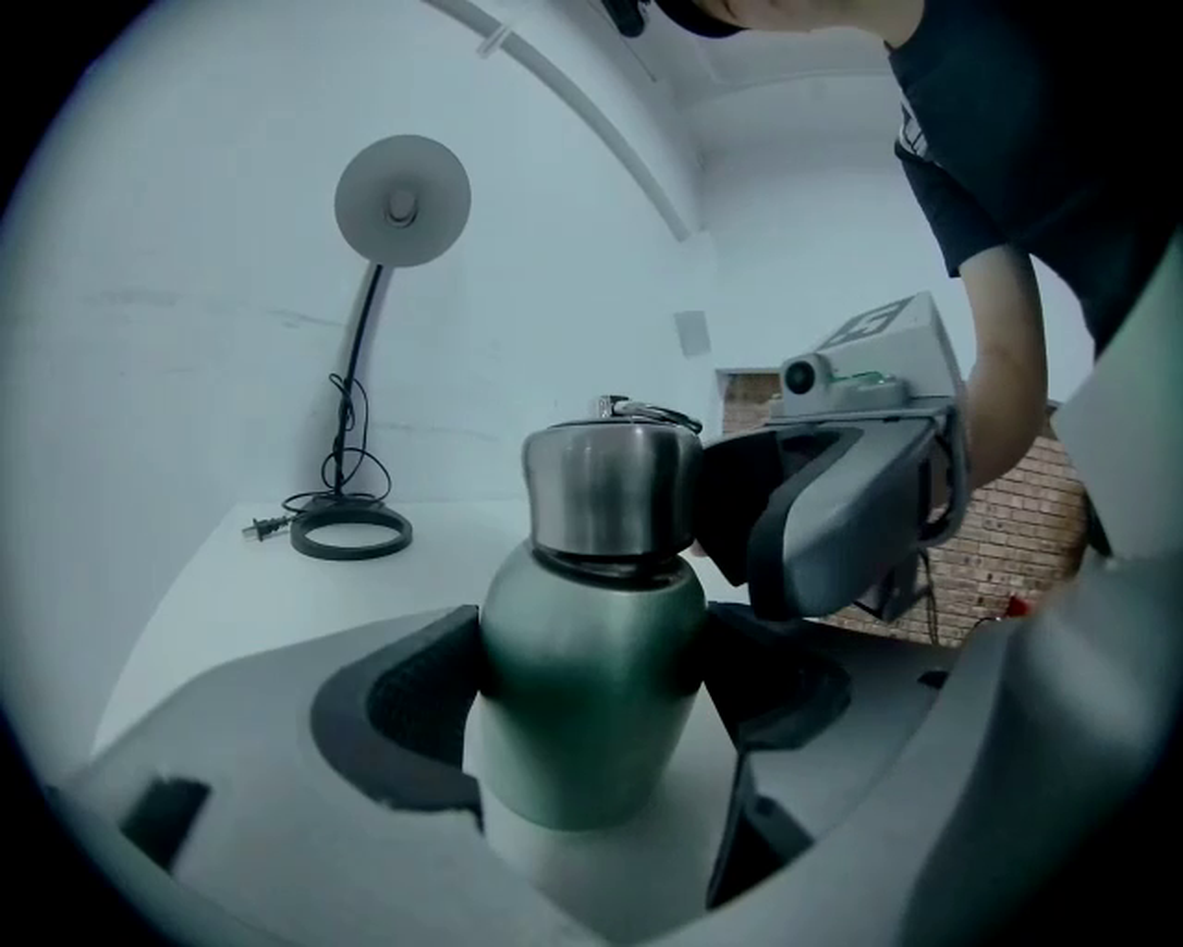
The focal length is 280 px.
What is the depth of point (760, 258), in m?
1.169
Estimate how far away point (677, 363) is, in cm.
133.2
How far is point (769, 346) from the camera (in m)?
1.169
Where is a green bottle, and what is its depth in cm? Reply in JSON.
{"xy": [592, 685], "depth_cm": 6.8}
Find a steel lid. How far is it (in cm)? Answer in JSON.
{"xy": [610, 491], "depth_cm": 7.3}
